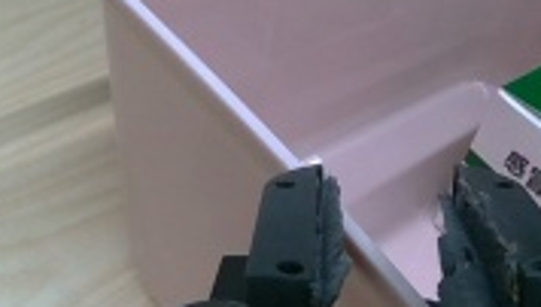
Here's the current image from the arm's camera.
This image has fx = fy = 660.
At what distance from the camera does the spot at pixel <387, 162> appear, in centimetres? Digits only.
27.7
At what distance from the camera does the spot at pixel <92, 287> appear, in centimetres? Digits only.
23.5
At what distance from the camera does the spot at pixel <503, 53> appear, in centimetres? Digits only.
30.1
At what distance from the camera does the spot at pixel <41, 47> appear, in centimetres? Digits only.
31.6
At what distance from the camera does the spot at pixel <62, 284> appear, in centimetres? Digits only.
23.5
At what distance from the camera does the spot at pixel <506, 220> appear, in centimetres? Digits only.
8.4
